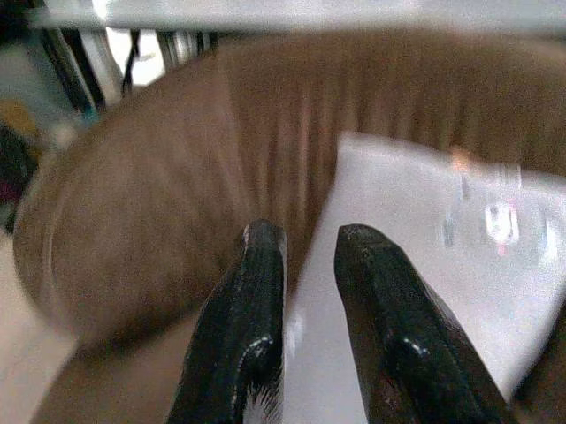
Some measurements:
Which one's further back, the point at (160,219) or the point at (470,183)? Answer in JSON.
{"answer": "point at (160,219)"}
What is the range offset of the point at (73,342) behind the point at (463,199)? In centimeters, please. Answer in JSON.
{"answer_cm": 6.8}
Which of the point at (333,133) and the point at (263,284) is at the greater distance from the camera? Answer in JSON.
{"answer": "point at (333,133)"}
